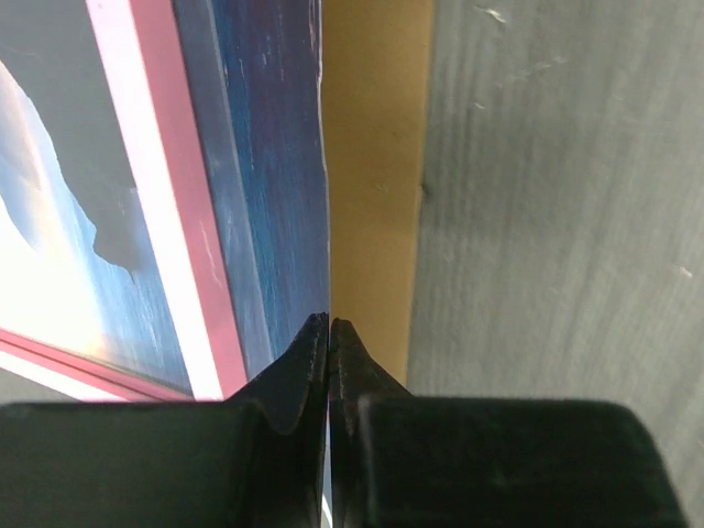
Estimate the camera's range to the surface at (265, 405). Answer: ~77 millimeters
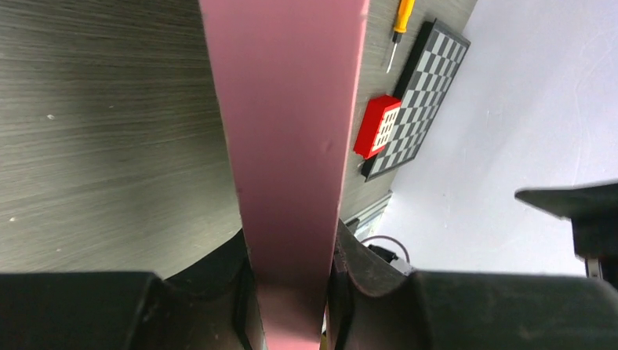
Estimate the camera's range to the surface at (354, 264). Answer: ~84 millimeters
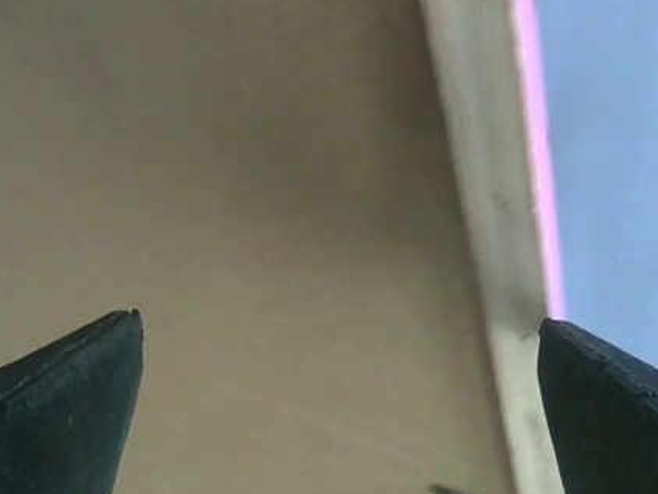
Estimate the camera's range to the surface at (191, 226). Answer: ~206 millimeters
